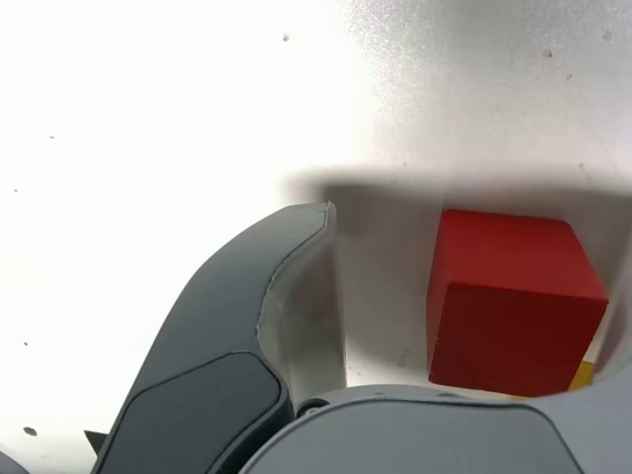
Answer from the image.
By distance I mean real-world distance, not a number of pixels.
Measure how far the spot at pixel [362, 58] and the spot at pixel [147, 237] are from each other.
4.2in
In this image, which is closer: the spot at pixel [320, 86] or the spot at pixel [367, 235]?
the spot at pixel [320, 86]
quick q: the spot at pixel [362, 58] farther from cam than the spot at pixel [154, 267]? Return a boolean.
false
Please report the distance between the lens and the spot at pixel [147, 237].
7.0in
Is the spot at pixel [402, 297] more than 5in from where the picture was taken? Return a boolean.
true
